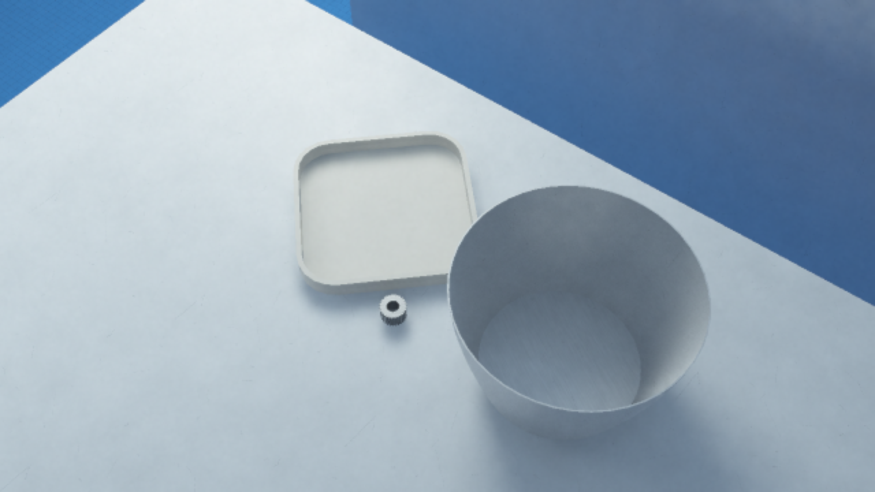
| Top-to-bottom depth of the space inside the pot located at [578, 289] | 149mm |
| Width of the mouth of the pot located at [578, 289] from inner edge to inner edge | 234mm |
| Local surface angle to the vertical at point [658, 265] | 12° |
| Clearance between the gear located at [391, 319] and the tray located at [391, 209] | 17mm |
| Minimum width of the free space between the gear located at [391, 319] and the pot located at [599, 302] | 77mm |
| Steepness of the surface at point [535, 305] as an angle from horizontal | 0° |
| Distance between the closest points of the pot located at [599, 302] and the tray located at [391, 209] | 49mm |
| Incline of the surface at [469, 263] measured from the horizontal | 79° |
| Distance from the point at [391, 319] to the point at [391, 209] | 152mm |
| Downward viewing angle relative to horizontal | 57° |
